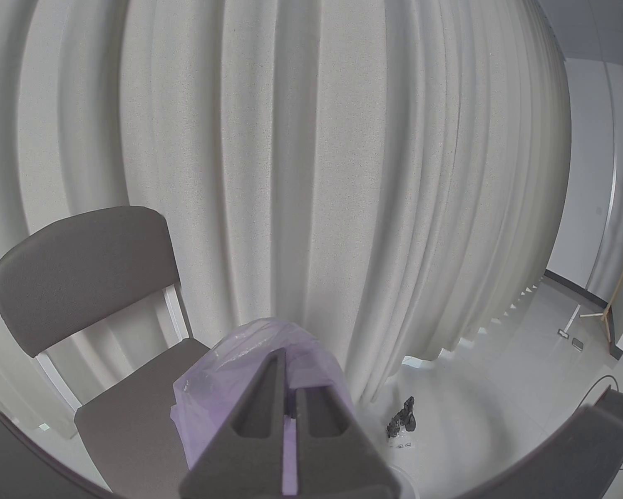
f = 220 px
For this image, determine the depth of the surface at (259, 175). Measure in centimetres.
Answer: Around 32.6 cm
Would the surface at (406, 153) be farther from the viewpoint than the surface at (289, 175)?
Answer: Yes
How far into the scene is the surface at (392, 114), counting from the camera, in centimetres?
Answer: Around 38.7 cm
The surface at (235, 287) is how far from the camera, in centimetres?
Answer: Around 48.8 cm
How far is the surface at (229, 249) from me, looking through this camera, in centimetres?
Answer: Around 45.1 cm
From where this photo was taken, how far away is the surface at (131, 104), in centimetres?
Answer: Around 29.1 cm
